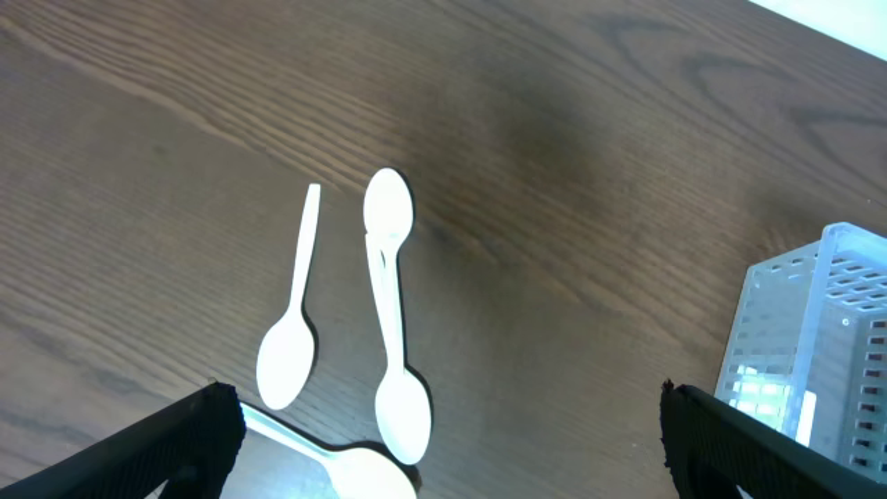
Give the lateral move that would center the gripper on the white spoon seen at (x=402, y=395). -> 32 mm left.
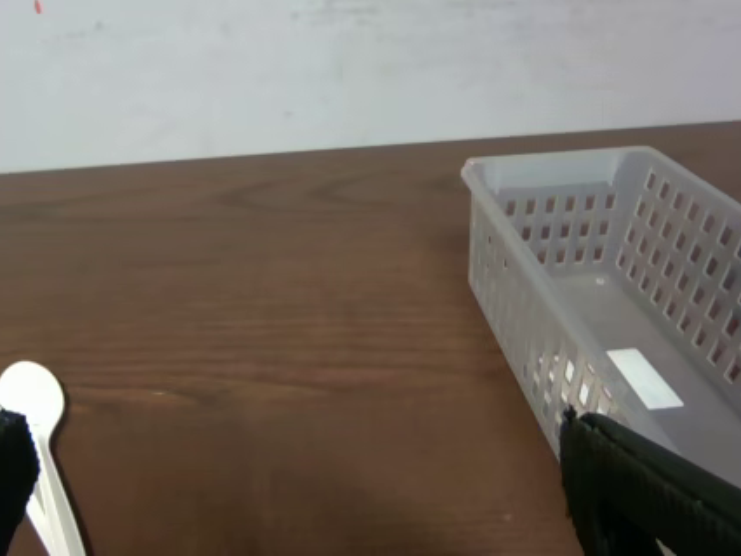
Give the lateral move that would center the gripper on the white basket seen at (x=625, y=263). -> 229 mm right.
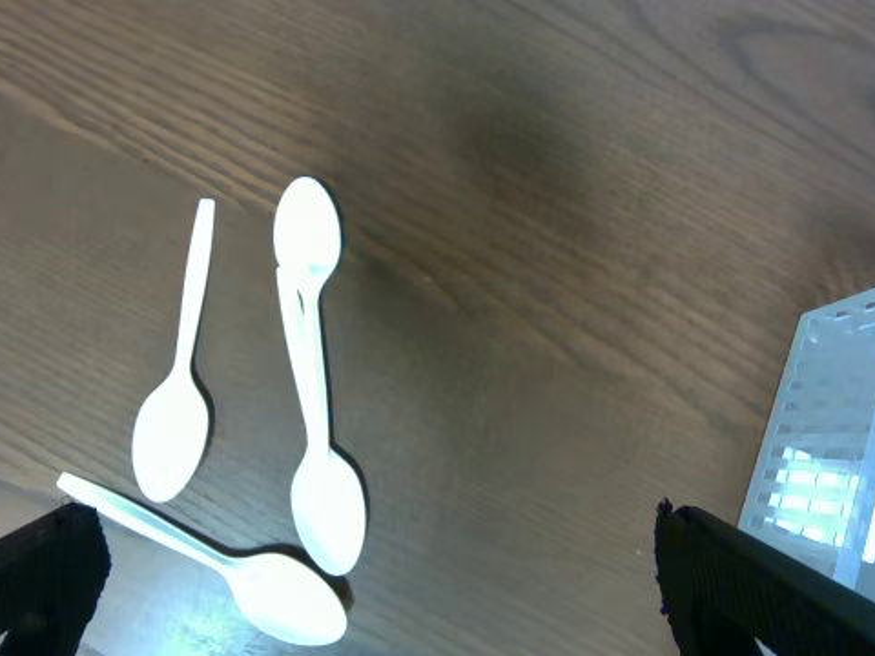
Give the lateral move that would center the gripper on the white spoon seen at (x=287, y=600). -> 45 mm left.
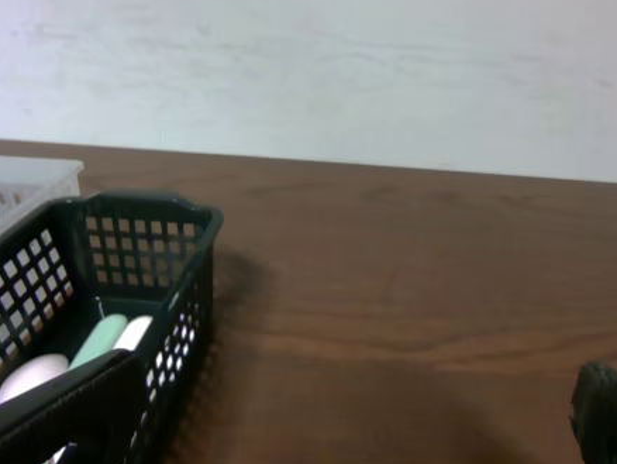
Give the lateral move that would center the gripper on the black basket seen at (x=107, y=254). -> 188 mm left.
